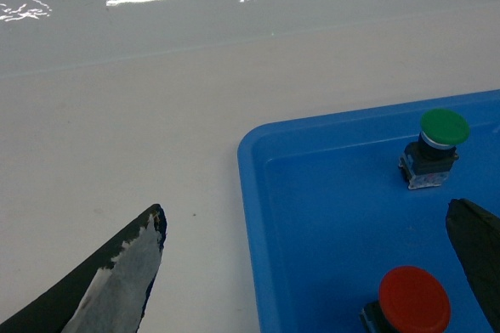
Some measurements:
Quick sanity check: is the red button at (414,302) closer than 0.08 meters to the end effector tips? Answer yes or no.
No
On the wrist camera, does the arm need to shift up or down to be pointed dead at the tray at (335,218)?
Down
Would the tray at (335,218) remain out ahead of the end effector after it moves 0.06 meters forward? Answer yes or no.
Yes
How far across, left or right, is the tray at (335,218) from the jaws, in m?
0.043 meters right
